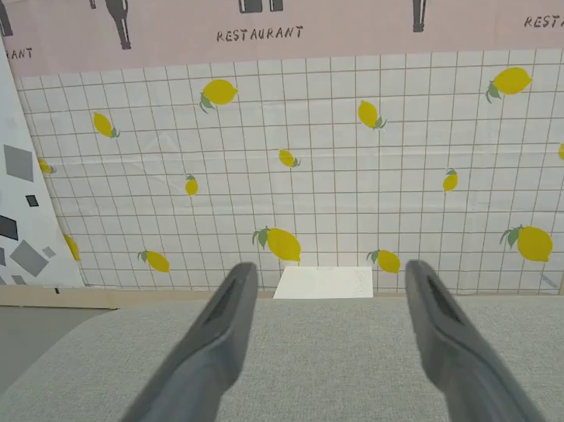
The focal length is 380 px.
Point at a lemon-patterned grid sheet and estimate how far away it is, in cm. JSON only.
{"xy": [198, 173], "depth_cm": 86.0}
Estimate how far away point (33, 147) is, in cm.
86.6
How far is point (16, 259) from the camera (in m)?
1.023
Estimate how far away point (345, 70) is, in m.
0.743
